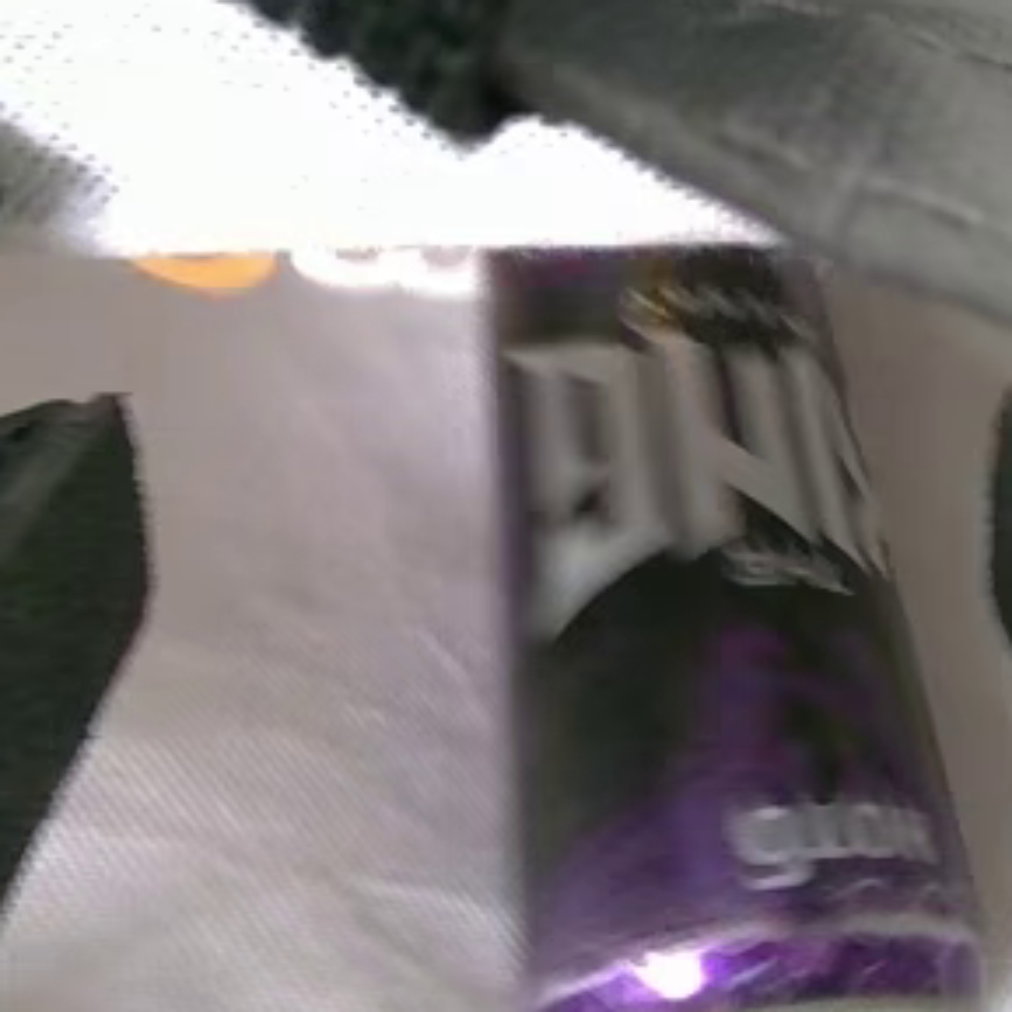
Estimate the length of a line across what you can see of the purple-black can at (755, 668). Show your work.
Physical size ≈ 5.1 cm
Endpoints: (518, 684), (912, 658)
Size in pixels = sqrt((912 - 518)^2 + (684 - 658)^2) = 395 px
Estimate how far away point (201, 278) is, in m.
0.244
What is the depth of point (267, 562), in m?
0.216
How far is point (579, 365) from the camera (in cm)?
19.0
